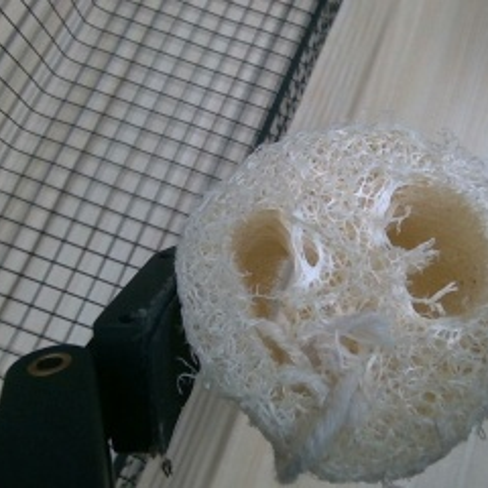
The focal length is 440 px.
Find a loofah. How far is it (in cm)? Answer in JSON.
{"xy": [356, 279], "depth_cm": 6.1}
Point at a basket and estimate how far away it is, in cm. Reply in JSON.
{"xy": [82, 106], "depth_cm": 26.8}
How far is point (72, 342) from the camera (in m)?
0.238
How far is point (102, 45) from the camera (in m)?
0.278
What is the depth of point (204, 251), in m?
0.062
